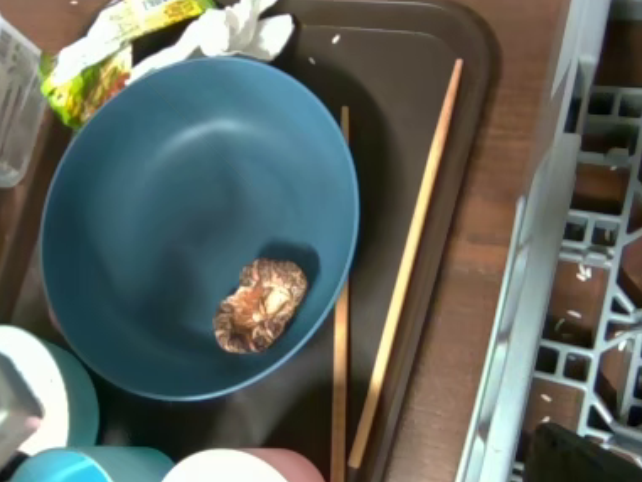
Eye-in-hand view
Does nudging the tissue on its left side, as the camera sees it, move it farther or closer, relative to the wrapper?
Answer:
farther
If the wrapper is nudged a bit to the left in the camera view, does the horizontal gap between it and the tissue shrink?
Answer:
no
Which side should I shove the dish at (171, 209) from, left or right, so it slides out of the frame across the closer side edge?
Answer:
right
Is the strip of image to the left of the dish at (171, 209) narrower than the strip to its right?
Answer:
yes
